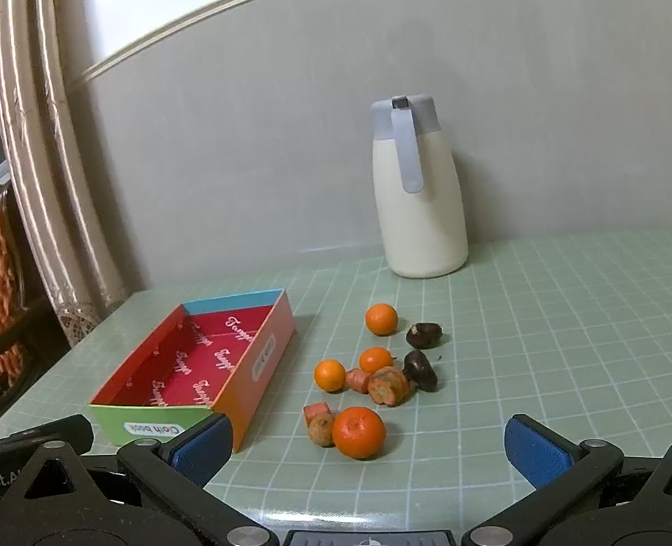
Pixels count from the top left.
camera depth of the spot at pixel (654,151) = 21.8 inches
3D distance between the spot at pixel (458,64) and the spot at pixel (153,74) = 23.2 inches
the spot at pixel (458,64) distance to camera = 23.7 inches
